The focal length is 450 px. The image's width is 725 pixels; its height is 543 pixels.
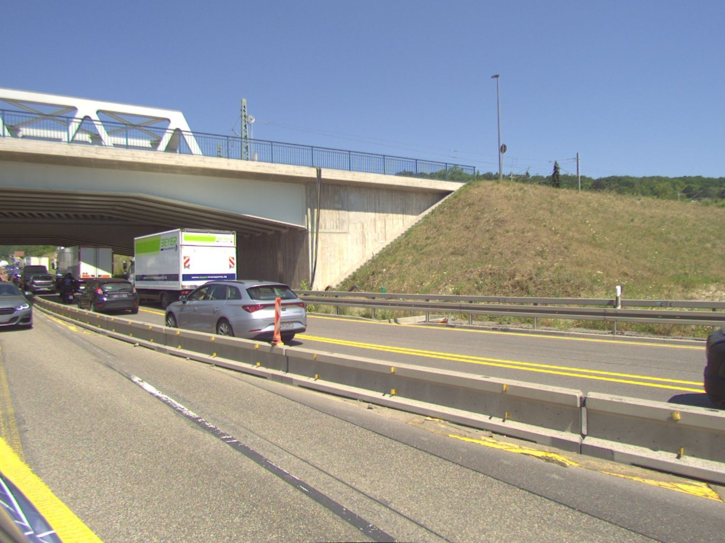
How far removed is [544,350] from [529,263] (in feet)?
38.6

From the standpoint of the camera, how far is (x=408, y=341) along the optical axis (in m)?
10.7

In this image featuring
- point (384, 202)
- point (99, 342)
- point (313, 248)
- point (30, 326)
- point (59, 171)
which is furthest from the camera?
point (384, 202)

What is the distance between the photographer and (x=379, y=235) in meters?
29.9

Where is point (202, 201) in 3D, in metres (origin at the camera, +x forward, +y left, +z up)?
(25.69, 9.03, 3.87)

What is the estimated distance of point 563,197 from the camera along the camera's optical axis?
106 ft

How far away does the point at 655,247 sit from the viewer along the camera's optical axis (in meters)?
25.1

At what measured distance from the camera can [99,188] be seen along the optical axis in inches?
925

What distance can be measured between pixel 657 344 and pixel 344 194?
2146cm

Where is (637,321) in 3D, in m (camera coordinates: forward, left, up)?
(10.64, -6.52, -1.16)

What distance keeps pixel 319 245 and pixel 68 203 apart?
14416mm

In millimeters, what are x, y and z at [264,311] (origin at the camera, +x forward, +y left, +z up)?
(8892, 1913, -767)

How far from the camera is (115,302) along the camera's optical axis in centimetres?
1761

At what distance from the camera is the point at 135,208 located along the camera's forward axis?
2752 cm

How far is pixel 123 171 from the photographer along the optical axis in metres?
23.6

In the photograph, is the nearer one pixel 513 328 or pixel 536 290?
pixel 513 328

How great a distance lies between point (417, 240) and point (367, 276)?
3.85 metres

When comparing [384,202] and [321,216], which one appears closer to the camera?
[321,216]

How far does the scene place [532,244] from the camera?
842 inches

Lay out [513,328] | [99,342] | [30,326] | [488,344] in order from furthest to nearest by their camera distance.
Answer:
[30,326]
[513,328]
[99,342]
[488,344]

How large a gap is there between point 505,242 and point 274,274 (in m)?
15.8

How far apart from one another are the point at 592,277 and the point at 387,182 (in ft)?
46.9

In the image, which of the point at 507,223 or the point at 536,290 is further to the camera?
the point at 507,223
